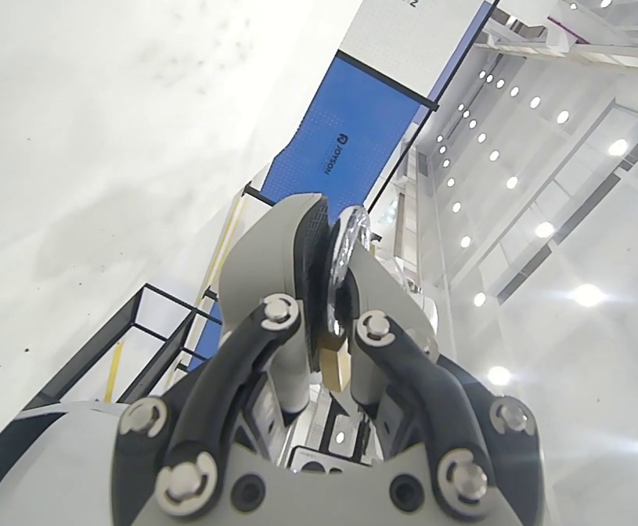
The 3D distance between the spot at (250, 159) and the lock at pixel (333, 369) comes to 39 centimetres.
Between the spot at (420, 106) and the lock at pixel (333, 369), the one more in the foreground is the lock at pixel (333, 369).
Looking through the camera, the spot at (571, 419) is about 493 centimetres away.
